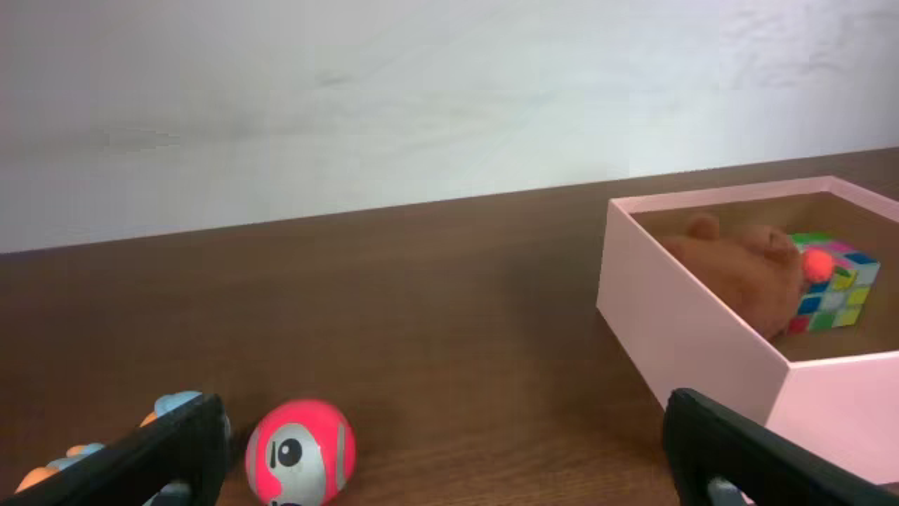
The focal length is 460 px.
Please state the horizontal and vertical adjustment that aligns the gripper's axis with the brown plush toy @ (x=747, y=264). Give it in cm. It's 19.3 centimeters right and 6.4 centimeters down.
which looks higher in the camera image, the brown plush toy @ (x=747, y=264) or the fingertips The brown plush toy @ (x=747, y=264) is higher in the camera image.
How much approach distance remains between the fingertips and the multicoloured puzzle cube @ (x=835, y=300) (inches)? The multicoloured puzzle cube @ (x=835, y=300): 8.3 inches.
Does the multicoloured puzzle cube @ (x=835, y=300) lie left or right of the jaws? Hmm, right.
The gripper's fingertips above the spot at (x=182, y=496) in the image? Yes.
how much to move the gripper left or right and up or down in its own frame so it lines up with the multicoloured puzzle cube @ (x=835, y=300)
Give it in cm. Go 28.0 centimeters right and 10.3 centimeters down.
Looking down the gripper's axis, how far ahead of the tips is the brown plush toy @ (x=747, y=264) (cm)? Roughly 19.1 centimeters ahead of the tips.
